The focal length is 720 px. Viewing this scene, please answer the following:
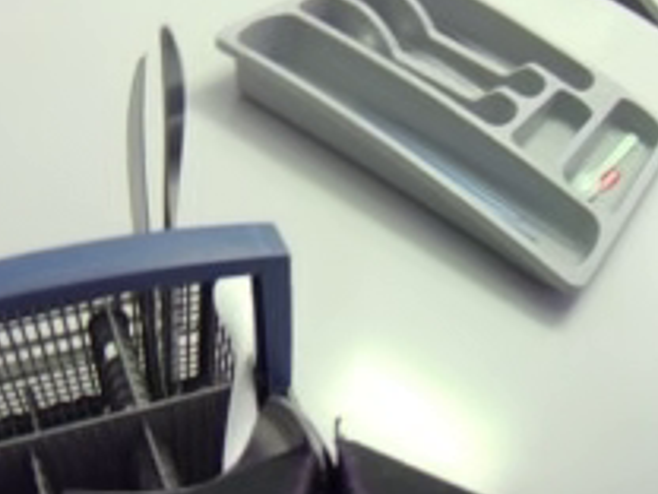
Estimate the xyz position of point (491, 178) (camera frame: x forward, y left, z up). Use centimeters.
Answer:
(58.4, -13.5, 5.7)

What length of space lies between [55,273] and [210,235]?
0.051 metres

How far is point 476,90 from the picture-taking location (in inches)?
26.69

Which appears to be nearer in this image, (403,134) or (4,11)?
(403,134)

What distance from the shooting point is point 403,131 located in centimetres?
61.4

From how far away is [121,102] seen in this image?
0.600 metres

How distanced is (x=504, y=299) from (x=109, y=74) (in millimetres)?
400

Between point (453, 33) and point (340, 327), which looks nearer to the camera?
point (340, 327)

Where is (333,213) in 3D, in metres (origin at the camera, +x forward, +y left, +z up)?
(0.545, -0.004, 0.025)

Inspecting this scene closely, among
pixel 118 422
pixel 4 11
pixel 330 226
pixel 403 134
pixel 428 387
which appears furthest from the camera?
pixel 4 11

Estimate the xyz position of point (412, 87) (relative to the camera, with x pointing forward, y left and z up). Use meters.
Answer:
(0.592, -0.071, 0.135)

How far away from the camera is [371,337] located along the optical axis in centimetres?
47.3

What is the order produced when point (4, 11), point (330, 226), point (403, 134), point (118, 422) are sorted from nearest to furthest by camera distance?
point (118, 422) → point (330, 226) → point (403, 134) → point (4, 11)

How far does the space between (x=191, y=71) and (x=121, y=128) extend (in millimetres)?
102

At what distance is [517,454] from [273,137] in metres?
0.322

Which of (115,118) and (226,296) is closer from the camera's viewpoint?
(226,296)

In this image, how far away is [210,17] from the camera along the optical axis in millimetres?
710

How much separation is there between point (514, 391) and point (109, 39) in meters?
0.496

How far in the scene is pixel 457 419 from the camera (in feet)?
1.443

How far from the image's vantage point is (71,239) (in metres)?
0.490

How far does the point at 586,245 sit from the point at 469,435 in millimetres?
201

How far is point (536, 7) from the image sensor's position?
0.847 m

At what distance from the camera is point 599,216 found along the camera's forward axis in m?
0.541
